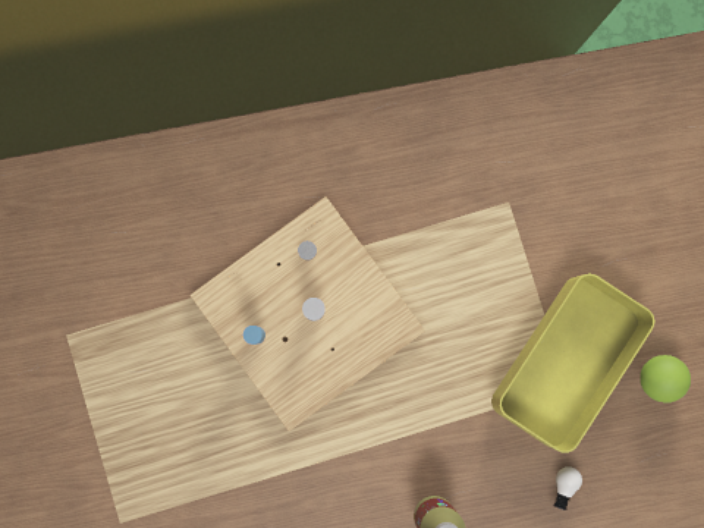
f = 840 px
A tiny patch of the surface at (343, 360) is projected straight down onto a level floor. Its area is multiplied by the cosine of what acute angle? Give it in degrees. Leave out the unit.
0

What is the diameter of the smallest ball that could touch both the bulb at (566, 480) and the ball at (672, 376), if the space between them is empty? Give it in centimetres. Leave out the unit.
12.4

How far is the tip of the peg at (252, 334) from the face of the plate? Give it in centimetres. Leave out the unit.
6.0

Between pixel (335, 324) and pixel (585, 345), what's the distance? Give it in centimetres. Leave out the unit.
31.1

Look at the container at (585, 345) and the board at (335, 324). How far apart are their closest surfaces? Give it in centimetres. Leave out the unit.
11.4

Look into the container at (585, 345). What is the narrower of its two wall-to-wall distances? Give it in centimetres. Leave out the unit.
10.1

